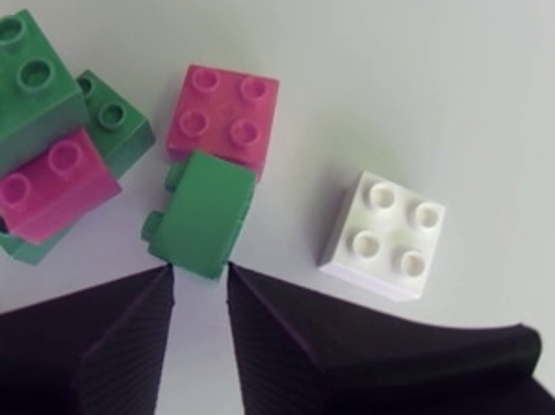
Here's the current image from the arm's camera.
### Is distance camera to the white brick @ x=385, y=238 smaller than 6.5 cm?
No.

### Is the camera more than 5 cm away from the surface at x=38, y=256?
Yes.

### Estimate the distance between the camera and the red brick @ x=223, y=117. Measure in cm.
13.0 cm.

### depth check: the surface at x=422, y=108 vs the surface at x=193, y=158, which is farther
The surface at x=422, y=108.

### Looking at this photo, what's the depth of the surface at x=535, y=93, in cm?
17.4 cm.

### For this image, determine the depth of the surface at x=466, y=256. Measure in cm.
14.8 cm.

### What distance separates the surface at x=305, y=180 from the camera, in cm?
14.8 cm.

### the depth at the surface at x=41, y=95, in cm?
8.0 cm.

